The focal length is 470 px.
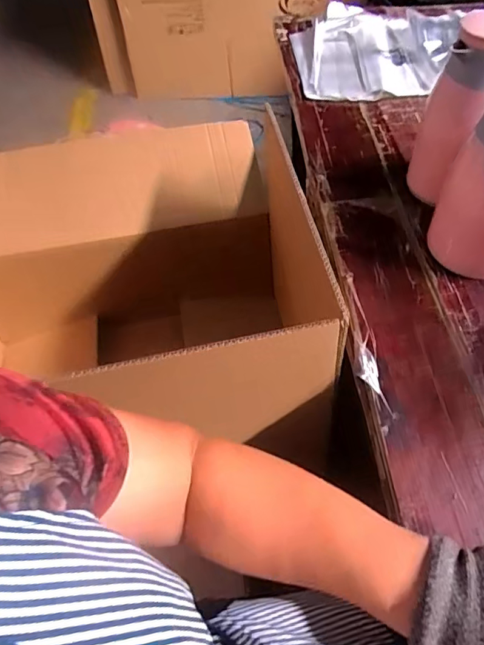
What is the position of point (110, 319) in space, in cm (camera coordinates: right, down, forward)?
(-28.2, -1.0, 108.3)

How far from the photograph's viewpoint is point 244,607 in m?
0.54

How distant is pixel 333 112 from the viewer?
0.92m

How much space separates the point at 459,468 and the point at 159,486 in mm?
325

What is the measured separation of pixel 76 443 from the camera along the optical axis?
0.921ft

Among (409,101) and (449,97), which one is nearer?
(449,97)

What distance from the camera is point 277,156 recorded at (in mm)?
1099

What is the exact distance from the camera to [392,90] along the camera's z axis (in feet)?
3.05

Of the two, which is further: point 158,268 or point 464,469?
point 158,268

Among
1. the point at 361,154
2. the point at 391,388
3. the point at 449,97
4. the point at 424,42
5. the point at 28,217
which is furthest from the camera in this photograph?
the point at 28,217

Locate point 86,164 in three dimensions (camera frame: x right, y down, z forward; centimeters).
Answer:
(-35.0, -36.8, 112.8)

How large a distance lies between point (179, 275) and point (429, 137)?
22.88 inches

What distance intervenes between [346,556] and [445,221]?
19.25 inches

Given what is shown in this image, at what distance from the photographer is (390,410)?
52.5 cm

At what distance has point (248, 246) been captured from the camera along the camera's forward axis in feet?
3.23

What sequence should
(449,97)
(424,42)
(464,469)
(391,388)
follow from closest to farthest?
(464,469) < (391,388) < (449,97) < (424,42)

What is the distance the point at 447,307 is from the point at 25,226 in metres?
1.11

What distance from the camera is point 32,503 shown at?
0.791 ft

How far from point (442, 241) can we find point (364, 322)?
0.585ft

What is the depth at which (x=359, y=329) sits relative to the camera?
58.5 cm

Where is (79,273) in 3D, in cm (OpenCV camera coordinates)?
(-32.6, -10.5, 101.8)

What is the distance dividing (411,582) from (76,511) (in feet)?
0.65

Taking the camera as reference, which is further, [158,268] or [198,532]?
[158,268]
